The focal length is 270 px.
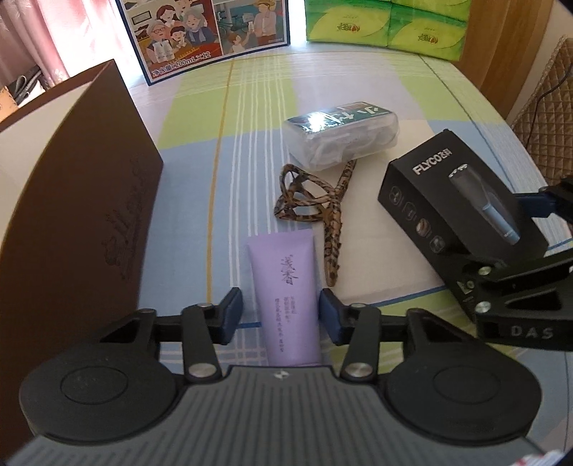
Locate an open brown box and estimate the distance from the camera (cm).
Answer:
(90, 201), 12.5 cm

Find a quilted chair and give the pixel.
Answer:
[548,118]

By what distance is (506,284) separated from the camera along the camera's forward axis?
8.5 centimetres

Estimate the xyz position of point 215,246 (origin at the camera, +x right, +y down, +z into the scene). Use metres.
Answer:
(-0.047, 0.014, 0.190)

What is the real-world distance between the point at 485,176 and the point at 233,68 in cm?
32.1

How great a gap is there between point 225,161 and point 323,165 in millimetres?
90

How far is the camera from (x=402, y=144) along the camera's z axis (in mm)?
226

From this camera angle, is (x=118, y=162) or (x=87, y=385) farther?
(x=118, y=162)

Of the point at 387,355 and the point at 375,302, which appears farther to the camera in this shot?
the point at 375,302

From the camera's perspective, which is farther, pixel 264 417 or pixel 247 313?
pixel 247 313

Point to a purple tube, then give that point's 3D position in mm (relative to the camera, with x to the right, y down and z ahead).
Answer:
(287,287), at (4, 34, 151)

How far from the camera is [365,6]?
0.27 metres

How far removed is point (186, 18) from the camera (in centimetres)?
25.2

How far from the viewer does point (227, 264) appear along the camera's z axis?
0.18m

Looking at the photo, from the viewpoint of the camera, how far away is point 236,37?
30.3 centimetres

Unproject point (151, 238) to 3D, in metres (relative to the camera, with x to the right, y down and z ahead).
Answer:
(-0.103, 0.009, 0.196)

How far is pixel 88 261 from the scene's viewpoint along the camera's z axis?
120mm

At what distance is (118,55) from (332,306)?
4.813 ft

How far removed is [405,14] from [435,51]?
81mm

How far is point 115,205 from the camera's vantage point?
0.15m

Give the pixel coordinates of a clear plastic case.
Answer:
(340,136)
